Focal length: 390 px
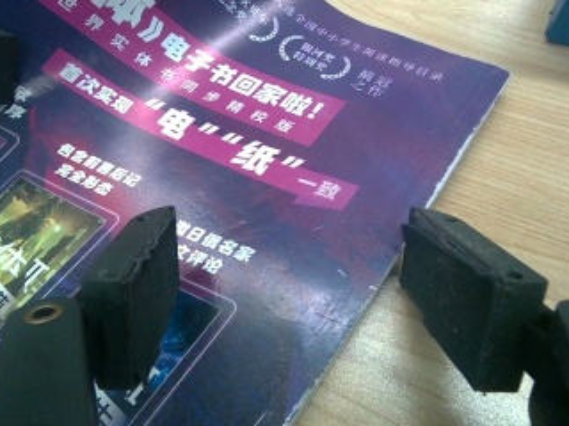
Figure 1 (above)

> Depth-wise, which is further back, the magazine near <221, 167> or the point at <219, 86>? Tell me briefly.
The point at <219, 86>, by depth.
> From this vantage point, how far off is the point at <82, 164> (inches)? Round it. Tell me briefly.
Roughly 4 inches from the viewpoint.
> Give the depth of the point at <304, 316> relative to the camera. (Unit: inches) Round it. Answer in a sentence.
That's 4 inches.
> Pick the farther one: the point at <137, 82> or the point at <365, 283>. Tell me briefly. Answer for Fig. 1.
The point at <137, 82>, I'd say.
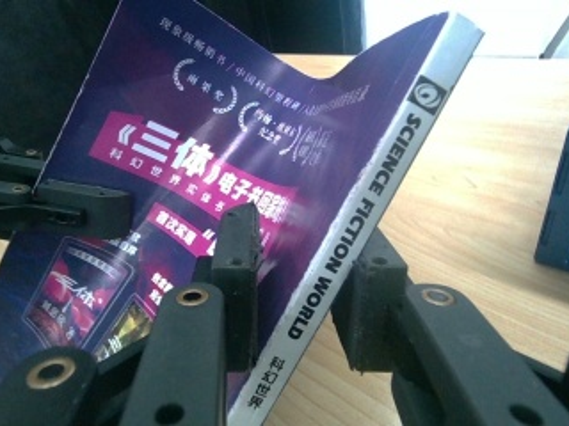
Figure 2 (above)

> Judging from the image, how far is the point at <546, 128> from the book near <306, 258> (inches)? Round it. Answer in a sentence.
It comes to 13 inches.
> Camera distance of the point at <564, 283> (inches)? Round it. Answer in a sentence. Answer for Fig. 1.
The point at <564, 283> sits about 4 inches away.
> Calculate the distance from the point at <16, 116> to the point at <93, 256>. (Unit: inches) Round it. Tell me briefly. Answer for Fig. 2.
Close to 45 inches.
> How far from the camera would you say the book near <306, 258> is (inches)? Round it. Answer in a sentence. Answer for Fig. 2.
It's roughly 3 inches from the lens.
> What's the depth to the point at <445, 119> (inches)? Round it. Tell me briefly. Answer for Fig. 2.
Close to 14 inches.
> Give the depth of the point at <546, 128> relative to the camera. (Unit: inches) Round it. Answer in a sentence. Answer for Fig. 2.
It's 13 inches away.
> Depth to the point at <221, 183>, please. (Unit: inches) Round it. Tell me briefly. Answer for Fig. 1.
4 inches, roughly.
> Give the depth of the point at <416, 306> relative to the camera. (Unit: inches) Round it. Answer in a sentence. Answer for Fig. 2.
The point at <416, 306> sits about 3 inches away.
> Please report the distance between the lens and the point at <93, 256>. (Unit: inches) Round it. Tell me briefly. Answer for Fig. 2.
7 inches.
